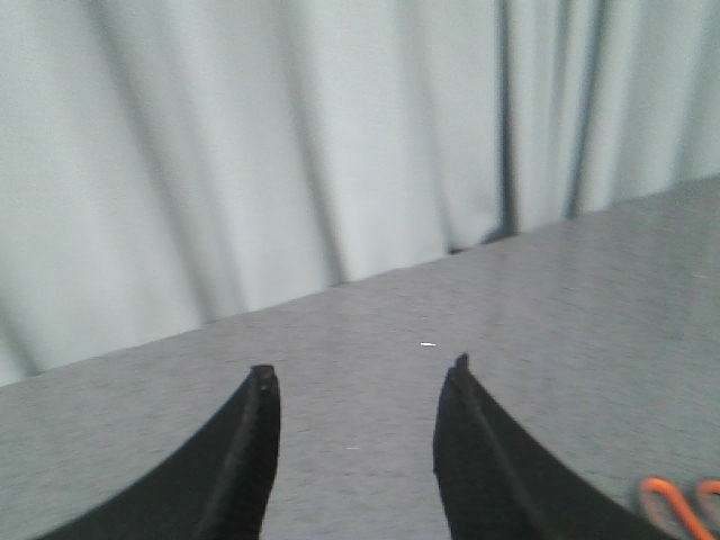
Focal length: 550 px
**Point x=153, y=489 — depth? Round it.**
7 cm

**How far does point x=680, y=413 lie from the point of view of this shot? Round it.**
44 cm

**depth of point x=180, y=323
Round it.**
53 cm

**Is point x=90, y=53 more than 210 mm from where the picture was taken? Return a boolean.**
true

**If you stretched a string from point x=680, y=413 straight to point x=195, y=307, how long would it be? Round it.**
43 cm

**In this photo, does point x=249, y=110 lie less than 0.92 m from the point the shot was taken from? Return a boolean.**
true

